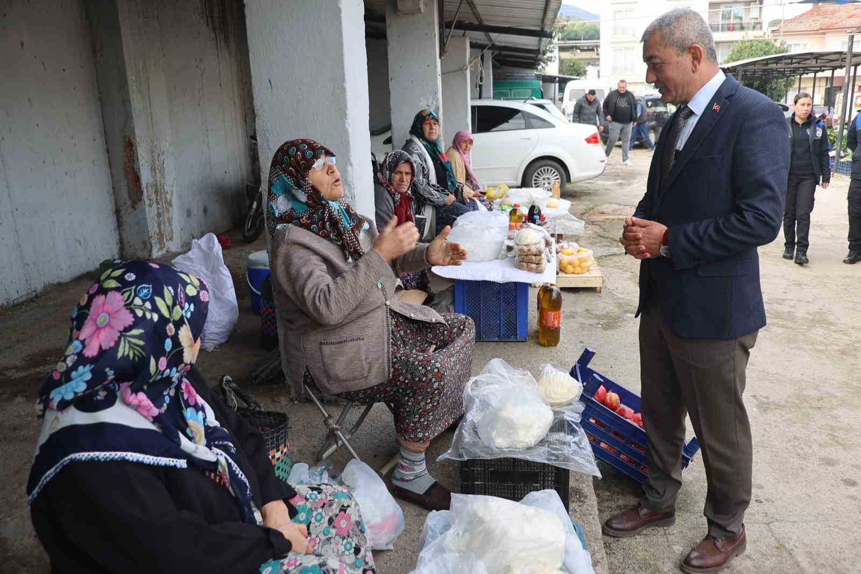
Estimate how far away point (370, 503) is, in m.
2.434
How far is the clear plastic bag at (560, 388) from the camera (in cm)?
283.8
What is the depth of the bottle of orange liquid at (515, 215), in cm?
597.7
